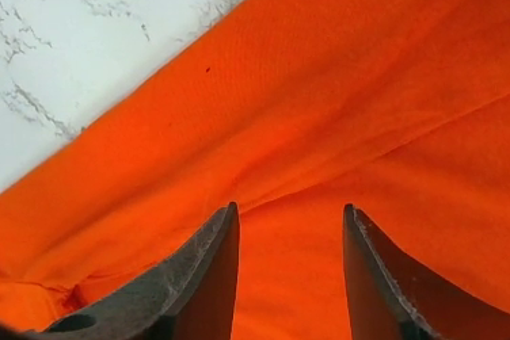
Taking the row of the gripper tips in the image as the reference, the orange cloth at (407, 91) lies above it.
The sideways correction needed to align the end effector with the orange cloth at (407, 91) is 5.0 cm right.
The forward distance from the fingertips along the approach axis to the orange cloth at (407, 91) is 8.2 cm.
